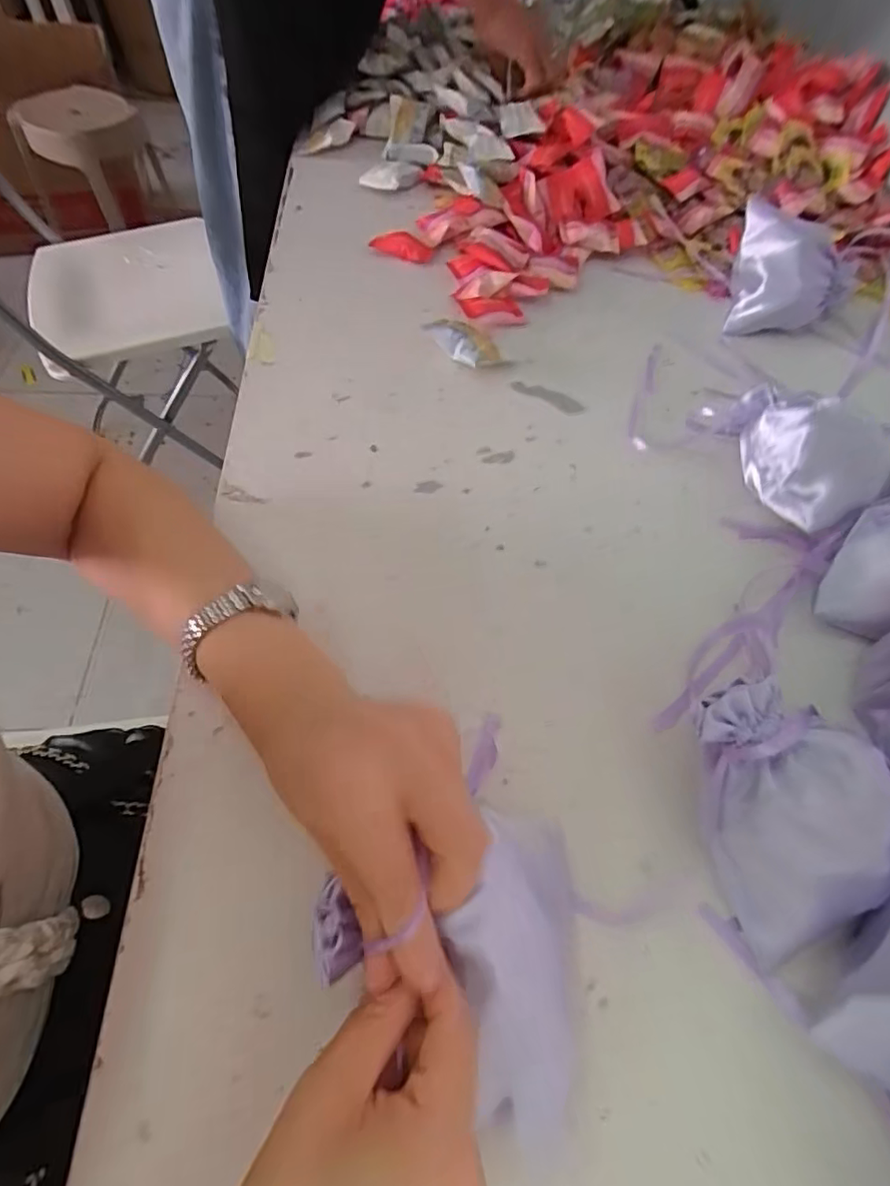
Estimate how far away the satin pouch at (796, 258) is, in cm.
52.8
